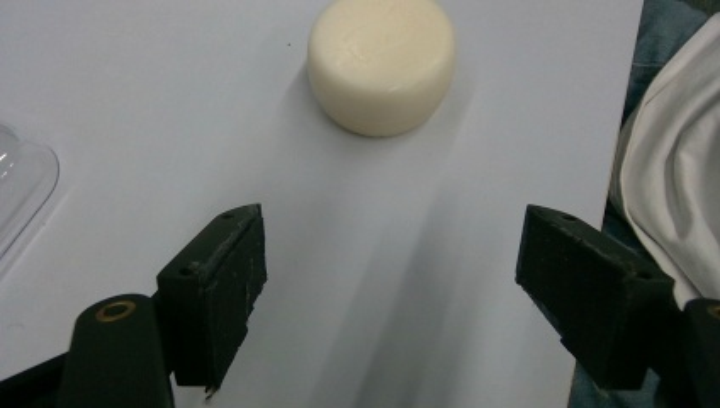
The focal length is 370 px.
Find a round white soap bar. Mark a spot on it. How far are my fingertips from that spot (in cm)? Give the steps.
Where the fingertips would meet: at (391, 228), depth: about 11.4 cm
Round white soap bar: at (381, 46), depth: about 15.3 cm
Forward = object depth - fingertip depth = 15.3 - 11.4 = 3.9 cm
Right of the fingertips: about -0.1 cm
Down from the fingertips: about -7.3 cm
Total distance = sqrt(forward^2 + right^2 + down^2) = sqrt(3.9^2 + (-0.1)^2 + (-7.3)^2) = 8.3 cm
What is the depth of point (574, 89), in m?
0.19
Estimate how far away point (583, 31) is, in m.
0.20
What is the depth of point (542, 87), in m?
0.19
